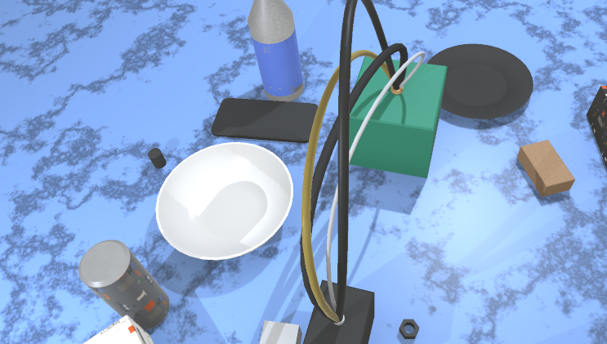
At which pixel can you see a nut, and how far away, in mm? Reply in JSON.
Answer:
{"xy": [411, 323], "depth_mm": 572}

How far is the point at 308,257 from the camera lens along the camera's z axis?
1.297 ft

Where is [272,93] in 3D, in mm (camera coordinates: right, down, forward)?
(-49, -123, 793)

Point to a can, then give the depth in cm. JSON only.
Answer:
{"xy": [124, 283], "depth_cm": 51.9}

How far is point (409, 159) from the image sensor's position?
667 mm

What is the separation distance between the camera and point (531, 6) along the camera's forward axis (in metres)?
0.876

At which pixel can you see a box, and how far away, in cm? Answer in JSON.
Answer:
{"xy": [545, 168], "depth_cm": 64.9}

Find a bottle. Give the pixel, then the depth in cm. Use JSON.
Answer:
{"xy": [274, 42], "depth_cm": 70.6}

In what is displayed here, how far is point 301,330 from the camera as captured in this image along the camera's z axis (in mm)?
588

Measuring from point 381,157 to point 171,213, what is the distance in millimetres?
291

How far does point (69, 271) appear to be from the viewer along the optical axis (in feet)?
2.195

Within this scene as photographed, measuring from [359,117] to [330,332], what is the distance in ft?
0.864

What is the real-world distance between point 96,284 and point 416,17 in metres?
0.681

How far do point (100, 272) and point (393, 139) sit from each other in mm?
373

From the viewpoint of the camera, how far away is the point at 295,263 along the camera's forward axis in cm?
63.9

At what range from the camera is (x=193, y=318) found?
0.612 m

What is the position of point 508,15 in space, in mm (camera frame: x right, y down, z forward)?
(356, -271, 868)

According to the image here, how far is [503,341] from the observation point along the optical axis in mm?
555
